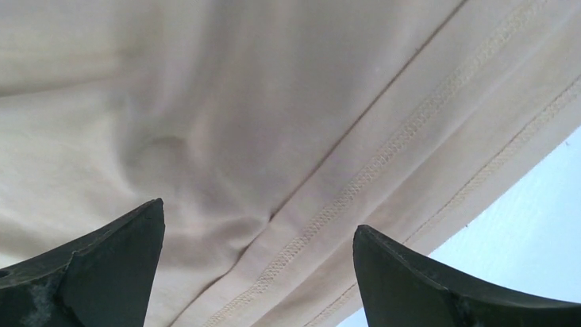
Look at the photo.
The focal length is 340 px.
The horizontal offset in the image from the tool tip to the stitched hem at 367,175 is 5.5 cm to the right.
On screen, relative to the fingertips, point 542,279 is lower.
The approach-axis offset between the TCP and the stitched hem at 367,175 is 3.2 cm.
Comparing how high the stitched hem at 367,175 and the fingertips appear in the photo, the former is higher.
